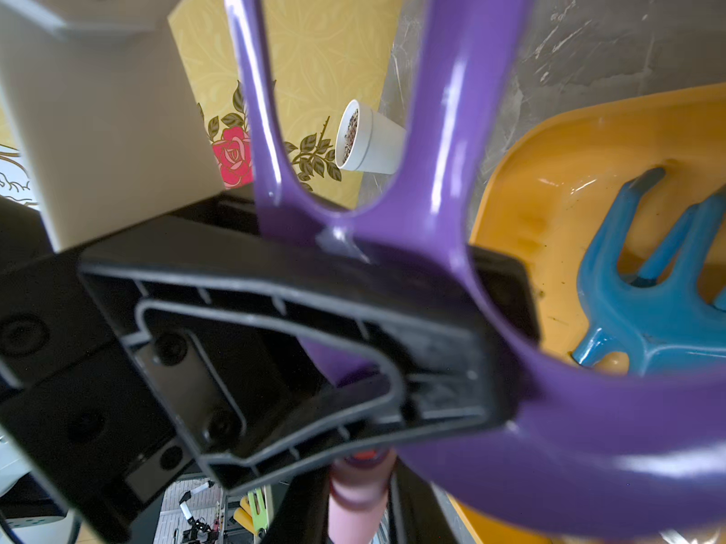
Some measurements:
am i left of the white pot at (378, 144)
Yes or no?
yes
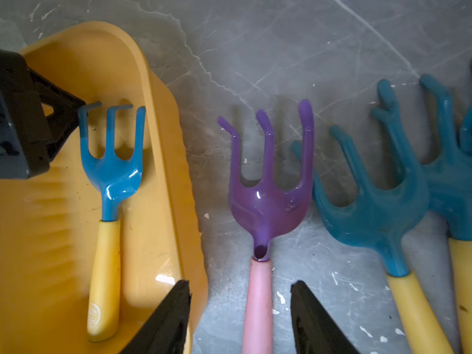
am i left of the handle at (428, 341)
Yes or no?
yes
